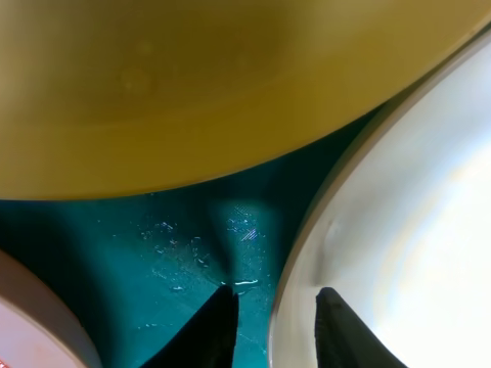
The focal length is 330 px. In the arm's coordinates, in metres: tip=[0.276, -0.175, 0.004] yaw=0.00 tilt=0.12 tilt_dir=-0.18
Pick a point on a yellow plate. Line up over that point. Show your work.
Yellow plate: at (122, 97)
Spot straight below the gripper: (270, 280)
Error right in the picture: about -0.033 m
Error up in the picture: about 0.057 m
Picture right, in the arm's axes = (cos(yaw), sin(yaw)) = (cos(0.00), sin(0.00)) = (1.000, 0.000)
Picture up, in the arm's axes = (-sin(yaw), cos(yaw)) = (0.000, 1.000)
Move = error right * picture right + error up * picture up = -0.033 * (1.000, 0.000) + 0.057 * (0.000, 1.000) = (-0.033, 0.057) m
Goal = tip + move = (0.276, -0.175) + (-0.033, 0.057) = (0.243, -0.118) m
Length of the move = sqrt((-0.033)^2 + 0.057^2) = 0.066 m
Lined up already (within 0.02 m)? 0.066 >= 0.02, so no
